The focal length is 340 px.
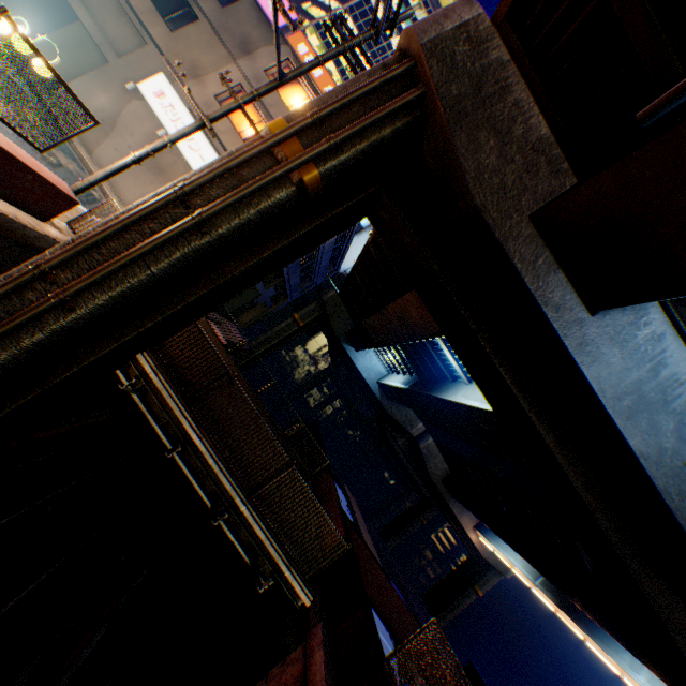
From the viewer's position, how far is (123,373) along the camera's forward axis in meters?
9.65

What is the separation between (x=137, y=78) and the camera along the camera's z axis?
1731cm

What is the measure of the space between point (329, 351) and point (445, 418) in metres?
37.9

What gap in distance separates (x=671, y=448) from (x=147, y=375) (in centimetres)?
1089

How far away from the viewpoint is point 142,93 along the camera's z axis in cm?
1708

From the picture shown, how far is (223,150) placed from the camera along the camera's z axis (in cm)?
1766

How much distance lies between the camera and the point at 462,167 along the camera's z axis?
6.12m

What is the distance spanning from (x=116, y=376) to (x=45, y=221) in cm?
1068

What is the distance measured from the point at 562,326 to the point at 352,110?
5575 mm

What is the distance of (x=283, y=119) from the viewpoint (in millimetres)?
6316

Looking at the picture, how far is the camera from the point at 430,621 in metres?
6.25

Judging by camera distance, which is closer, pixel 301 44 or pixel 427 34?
pixel 427 34

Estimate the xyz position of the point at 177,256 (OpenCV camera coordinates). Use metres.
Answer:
(-2.93, -1.53, 6.06)

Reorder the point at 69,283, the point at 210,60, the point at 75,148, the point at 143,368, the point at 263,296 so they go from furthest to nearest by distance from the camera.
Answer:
the point at 263,296
the point at 210,60
the point at 75,148
the point at 143,368
the point at 69,283

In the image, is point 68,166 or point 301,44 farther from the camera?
point 301,44

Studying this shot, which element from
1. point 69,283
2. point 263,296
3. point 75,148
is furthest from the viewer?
point 263,296

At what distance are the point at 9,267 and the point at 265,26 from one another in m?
19.3

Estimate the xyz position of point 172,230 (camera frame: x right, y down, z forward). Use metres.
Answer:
(-2.84, -1.86, 5.71)

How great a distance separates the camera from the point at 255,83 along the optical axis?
18.1 m

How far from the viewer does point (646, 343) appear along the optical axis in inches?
252

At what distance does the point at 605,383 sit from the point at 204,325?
48.4 feet

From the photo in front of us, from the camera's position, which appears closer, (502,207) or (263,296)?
(502,207)

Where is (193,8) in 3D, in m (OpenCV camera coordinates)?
(-7.79, -17.44, 17.86)
